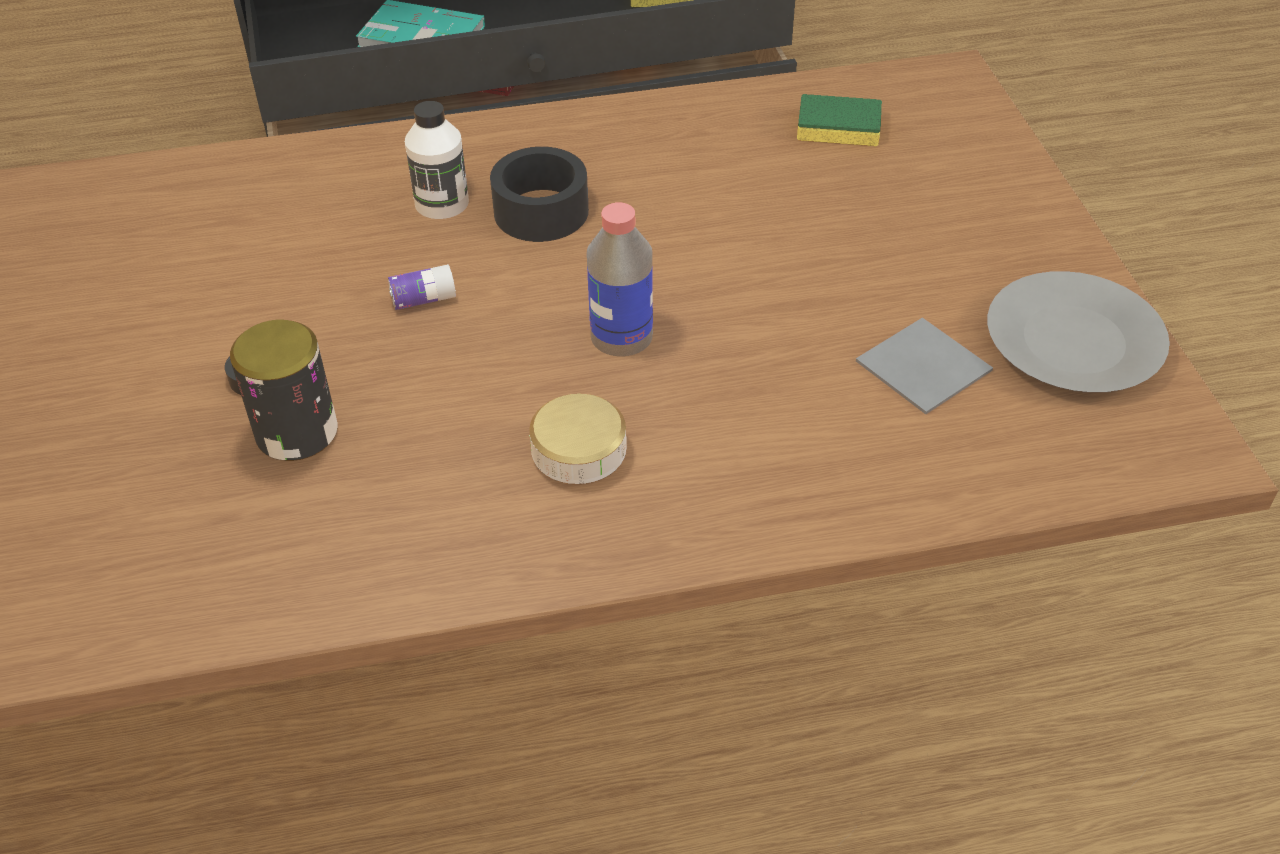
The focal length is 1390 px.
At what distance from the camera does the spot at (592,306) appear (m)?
1.30 metres
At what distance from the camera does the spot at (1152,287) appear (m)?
2.33 metres
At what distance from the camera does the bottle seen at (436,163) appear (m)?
1.43 metres
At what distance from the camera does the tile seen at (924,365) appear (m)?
1.31 metres
